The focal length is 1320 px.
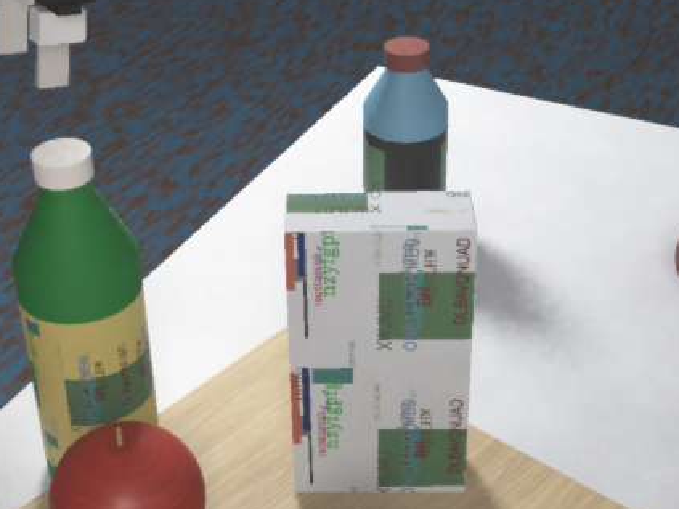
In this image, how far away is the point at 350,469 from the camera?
2.388 feet

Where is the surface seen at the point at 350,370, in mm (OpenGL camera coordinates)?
(6, -60, -689)

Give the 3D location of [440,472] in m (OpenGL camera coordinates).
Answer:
(0.055, -0.119, -0.729)

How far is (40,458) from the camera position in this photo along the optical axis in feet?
2.501

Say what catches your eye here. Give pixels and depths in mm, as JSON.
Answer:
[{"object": "bottle", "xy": [81, 304], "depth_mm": 660}, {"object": "box", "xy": [379, 339], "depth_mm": 678}]

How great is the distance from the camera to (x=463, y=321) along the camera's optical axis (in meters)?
0.672

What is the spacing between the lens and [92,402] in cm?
69.5

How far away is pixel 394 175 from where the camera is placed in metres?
0.909

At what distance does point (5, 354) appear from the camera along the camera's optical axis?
1.852 m

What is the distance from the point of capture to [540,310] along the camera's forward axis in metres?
0.877

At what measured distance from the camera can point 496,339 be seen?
0.852 m
